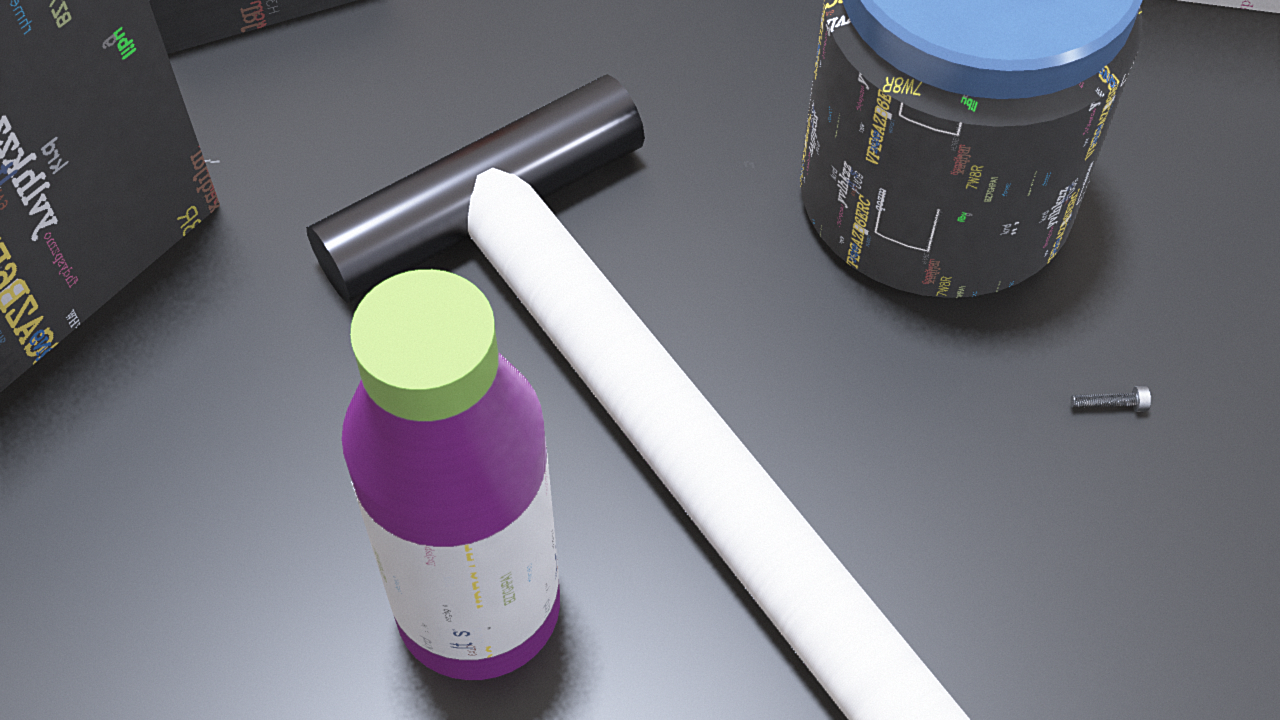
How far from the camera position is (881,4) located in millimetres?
437

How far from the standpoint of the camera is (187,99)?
0.560 metres

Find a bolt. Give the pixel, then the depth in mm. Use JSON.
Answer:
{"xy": [1121, 399], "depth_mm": 491}

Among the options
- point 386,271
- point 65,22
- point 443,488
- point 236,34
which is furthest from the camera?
point 236,34

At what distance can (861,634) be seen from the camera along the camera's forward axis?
0.429 metres

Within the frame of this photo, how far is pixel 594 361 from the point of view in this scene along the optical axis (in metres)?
0.478

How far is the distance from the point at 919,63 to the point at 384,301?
0.557ft

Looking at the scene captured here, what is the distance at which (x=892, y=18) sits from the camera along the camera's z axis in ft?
1.425

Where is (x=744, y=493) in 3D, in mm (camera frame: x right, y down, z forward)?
(29, 37, 451)

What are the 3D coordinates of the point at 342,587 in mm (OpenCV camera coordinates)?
(-84, 64, 463)

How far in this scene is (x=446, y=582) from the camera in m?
0.394

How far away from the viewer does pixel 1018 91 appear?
0.434 m

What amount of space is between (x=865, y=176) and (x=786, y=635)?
136mm

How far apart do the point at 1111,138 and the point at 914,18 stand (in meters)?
0.146

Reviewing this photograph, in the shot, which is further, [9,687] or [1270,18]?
[1270,18]

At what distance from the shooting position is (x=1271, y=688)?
0.448 meters

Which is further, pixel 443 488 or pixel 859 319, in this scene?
pixel 859 319

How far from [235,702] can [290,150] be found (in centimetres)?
19.3

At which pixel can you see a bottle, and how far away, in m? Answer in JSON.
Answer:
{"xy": [451, 477], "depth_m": 0.359}
